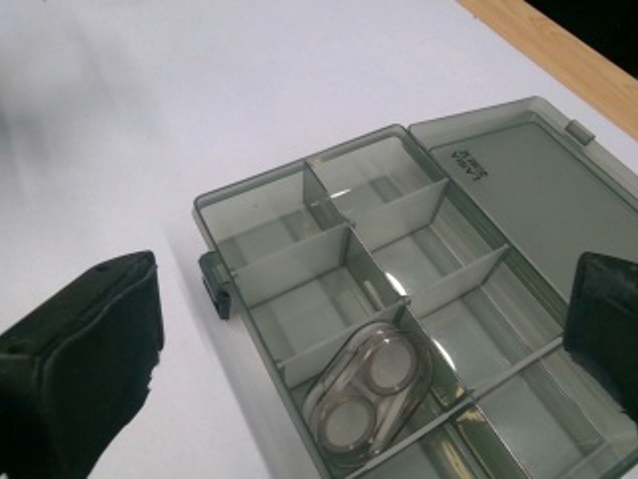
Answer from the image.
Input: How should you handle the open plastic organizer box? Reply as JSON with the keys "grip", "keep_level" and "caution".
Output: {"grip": "gentle", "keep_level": true, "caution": "avoid straining the hinged lid"}
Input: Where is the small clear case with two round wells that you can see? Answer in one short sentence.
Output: It is inside one of the compartments of the grey divided box.
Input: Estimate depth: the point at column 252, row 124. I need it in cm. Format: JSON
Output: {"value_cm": 31.2}
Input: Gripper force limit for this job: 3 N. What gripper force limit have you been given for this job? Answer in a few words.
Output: 3 N
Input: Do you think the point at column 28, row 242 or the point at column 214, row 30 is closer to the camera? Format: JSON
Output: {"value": "point at column 28, row 242"}
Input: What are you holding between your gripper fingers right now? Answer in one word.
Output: Nothing
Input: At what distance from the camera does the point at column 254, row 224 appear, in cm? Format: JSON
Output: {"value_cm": 25.9}
